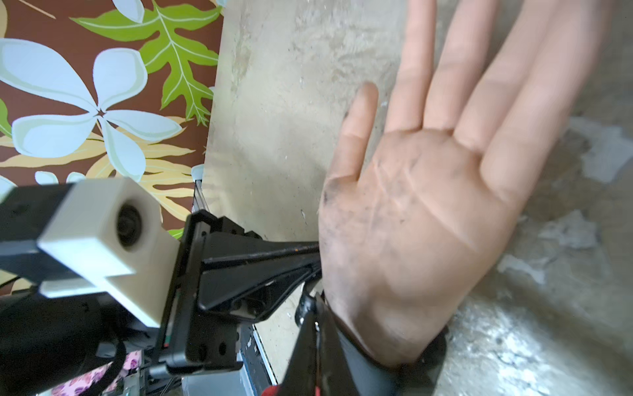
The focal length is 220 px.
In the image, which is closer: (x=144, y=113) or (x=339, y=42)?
(x=339, y=42)

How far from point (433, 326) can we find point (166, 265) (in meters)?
0.15

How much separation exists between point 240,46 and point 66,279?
1.288 ft

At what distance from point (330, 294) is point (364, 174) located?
62 millimetres

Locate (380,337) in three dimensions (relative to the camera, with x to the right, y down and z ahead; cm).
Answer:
(2.9, 5.7, 9.6)

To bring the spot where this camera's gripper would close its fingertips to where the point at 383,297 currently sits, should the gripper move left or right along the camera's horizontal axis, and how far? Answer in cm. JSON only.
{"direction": "right", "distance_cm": 2.9}

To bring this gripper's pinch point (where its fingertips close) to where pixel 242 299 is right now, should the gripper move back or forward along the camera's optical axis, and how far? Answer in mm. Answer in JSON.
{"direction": "forward", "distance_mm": 60}

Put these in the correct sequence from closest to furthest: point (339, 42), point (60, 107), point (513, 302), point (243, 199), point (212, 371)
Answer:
point (513, 302)
point (212, 371)
point (339, 42)
point (243, 199)
point (60, 107)

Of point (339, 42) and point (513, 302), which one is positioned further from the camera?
point (339, 42)

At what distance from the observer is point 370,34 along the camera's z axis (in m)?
0.17

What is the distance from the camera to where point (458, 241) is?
8.2 centimetres

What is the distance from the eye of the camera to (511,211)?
3.03 inches

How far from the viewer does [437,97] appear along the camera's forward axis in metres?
0.10

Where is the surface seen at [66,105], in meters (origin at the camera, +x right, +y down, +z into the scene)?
(-0.466, -0.161, 0.415)

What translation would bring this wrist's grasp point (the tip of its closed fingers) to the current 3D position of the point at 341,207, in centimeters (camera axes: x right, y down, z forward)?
(1.3, -4.6, 2.2)

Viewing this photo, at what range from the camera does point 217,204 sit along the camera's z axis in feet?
1.54

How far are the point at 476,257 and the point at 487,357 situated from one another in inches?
2.58

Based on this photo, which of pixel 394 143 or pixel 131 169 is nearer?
pixel 394 143

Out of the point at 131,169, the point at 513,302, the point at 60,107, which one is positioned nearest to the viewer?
the point at 513,302

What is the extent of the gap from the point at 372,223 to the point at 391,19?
0.14 metres

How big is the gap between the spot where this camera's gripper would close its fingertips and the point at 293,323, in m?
0.17

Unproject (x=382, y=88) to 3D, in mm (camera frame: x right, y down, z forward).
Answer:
(48, -72, 157)

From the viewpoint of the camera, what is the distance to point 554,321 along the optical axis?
0.301 feet

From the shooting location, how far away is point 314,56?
21.8 cm

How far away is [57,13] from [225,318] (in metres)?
0.55

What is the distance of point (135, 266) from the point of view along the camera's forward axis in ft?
0.33

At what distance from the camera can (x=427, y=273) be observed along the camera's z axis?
0.09 m
